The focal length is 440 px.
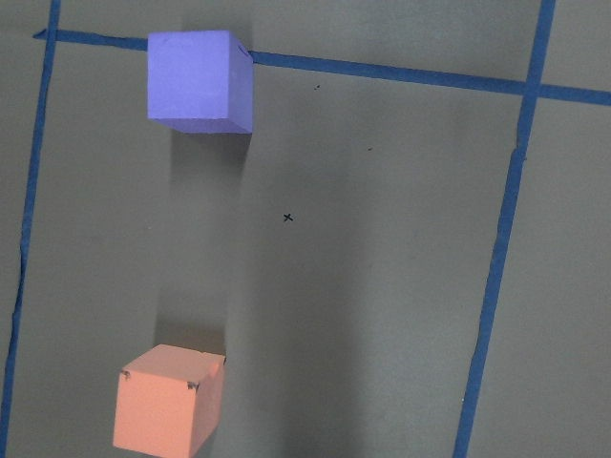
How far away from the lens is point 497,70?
32.8 cm

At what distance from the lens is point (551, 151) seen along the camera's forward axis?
325mm

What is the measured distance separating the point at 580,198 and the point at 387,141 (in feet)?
0.48

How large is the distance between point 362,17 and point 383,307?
22.7cm

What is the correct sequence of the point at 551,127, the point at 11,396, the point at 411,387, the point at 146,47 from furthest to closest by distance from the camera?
the point at 11,396, the point at 146,47, the point at 411,387, the point at 551,127

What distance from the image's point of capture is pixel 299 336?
0.36 metres

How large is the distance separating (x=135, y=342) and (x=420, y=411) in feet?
0.81

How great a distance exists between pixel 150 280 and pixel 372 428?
8.74 inches

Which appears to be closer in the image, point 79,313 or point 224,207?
point 224,207

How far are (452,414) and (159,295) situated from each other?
0.26 meters

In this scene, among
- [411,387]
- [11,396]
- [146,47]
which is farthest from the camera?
[11,396]

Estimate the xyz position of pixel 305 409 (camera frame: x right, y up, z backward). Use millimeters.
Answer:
(-1, -150, -363)

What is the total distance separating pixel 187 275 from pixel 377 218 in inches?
6.52

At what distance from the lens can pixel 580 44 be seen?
0.32m

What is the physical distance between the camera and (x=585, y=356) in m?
0.33

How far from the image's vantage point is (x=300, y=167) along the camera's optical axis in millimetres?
354

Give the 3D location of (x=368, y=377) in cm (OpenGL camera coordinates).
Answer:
(5.0, -12.0, -35.3)

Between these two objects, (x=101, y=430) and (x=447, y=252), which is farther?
(x=101, y=430)

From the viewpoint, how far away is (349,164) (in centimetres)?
34.8

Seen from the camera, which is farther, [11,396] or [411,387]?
[11,396]

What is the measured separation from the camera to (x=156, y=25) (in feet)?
1.21

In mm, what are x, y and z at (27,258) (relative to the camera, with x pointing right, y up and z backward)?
(-253, -28, -399)

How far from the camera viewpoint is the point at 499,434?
0.34 meters
